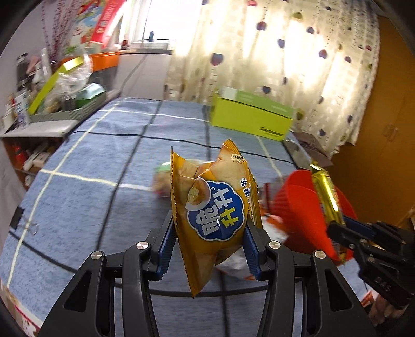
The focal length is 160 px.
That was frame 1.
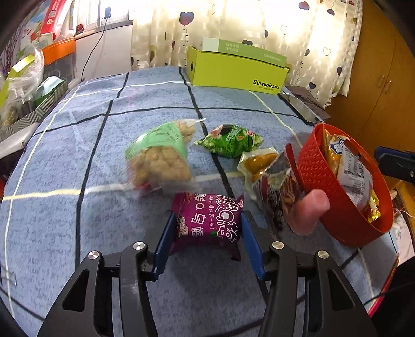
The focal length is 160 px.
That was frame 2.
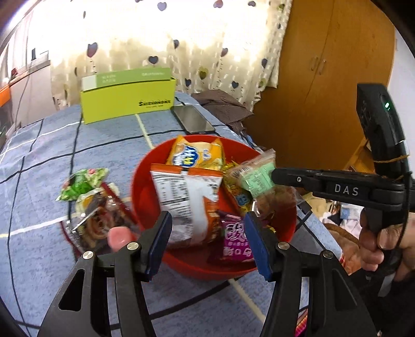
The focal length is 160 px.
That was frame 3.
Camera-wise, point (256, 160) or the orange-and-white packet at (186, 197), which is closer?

the orange-and-white packet at (186, 197)

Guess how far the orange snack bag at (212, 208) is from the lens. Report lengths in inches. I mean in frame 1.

about 3.8 in

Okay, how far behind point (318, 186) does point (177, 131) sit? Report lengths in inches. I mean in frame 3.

about 10.0 in

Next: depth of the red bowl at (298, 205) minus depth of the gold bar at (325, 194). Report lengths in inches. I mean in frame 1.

about 5.9 in

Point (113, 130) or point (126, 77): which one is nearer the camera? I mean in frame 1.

point (113, 130)

